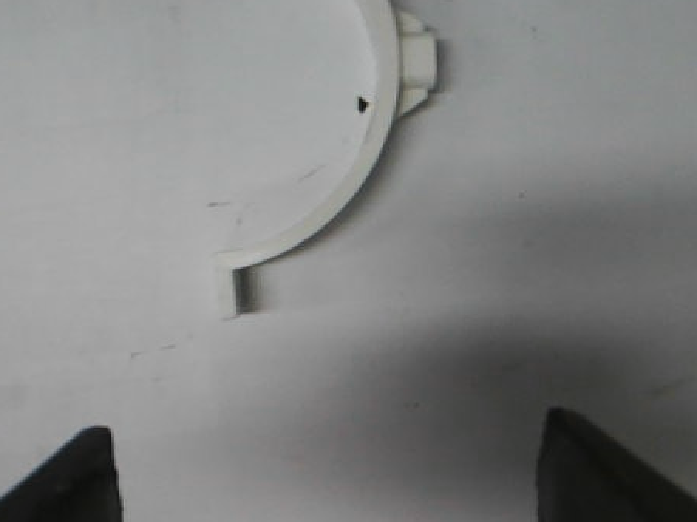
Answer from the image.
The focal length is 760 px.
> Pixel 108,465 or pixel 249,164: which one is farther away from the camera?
pixel 249,164
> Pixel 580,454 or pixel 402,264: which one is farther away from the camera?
pixel 402,264
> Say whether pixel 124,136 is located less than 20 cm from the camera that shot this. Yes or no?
No.
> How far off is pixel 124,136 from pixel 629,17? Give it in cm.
17.3
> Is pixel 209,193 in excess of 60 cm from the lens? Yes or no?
No.
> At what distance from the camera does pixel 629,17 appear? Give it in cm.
25.8
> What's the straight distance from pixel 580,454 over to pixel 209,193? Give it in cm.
18.0
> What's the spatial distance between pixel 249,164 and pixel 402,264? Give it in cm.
6.2
